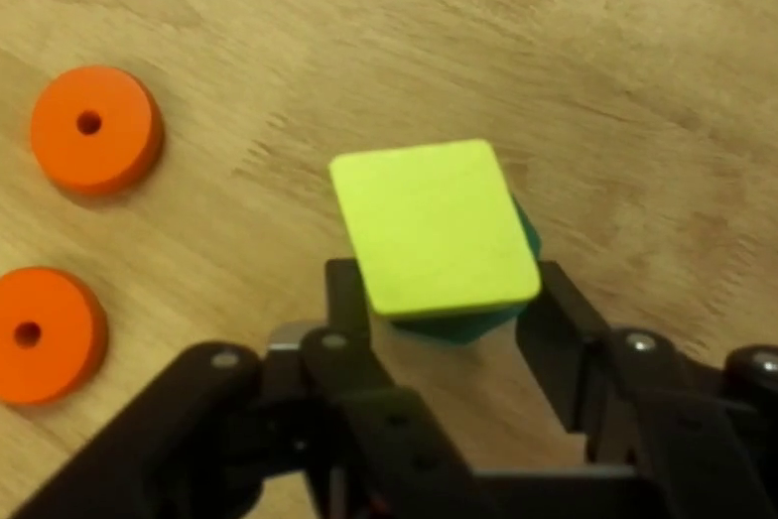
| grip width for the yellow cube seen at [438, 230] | 1.4 inches |
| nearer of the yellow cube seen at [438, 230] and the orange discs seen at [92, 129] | the yellow cube |
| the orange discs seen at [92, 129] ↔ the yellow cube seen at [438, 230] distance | 4.4 inches |
